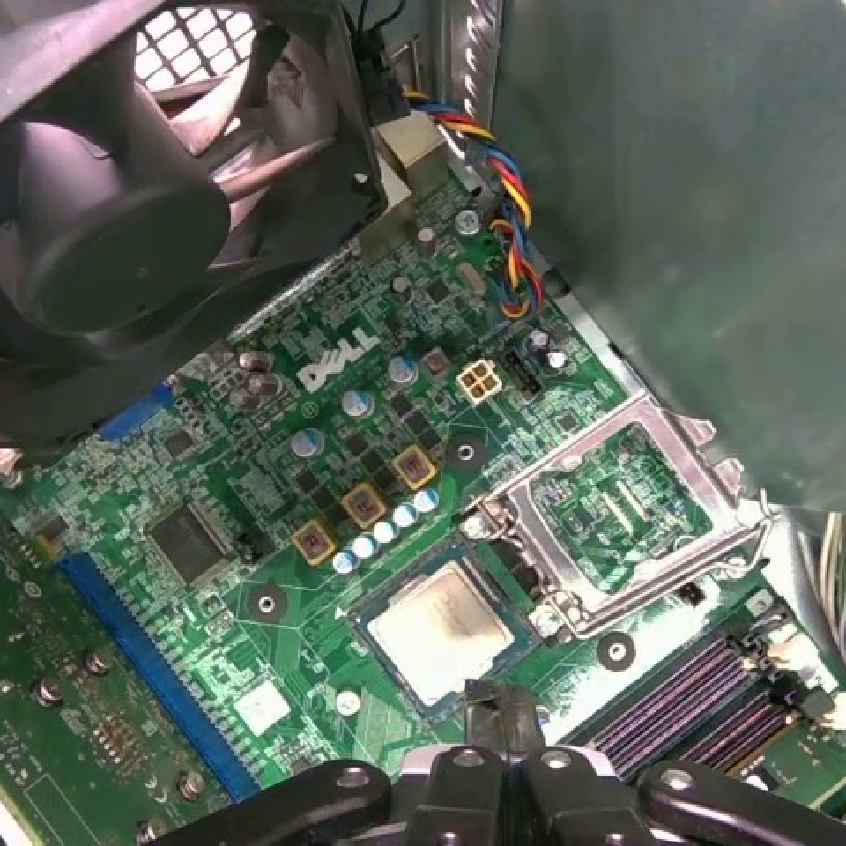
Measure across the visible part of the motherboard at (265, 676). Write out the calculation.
Real span ≈ 17.4 cm
Edge pixels: (7, 803), (702, 462)
Span in the image = √((702 − 7)² + (803 − 462)²) = 774 px
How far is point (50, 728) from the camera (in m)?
0.155
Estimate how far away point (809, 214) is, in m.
0.100
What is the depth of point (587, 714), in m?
0.208
